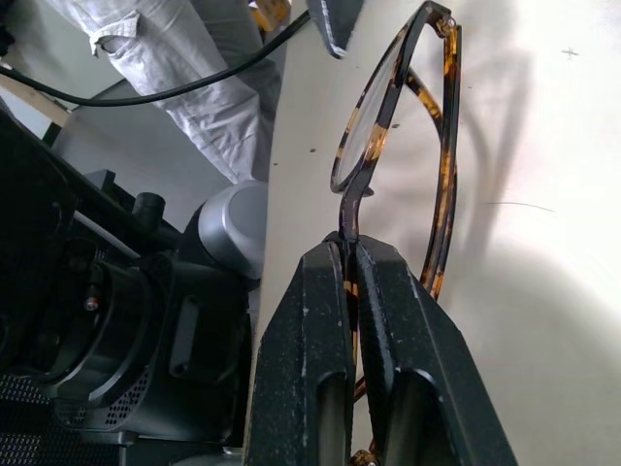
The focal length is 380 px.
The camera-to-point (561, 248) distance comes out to 0.103 m.
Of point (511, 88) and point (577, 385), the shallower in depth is point (577, 385).
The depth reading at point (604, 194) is 0.103 m.
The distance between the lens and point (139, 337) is 0.190 m.
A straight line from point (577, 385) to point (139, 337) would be 0.179 m long.
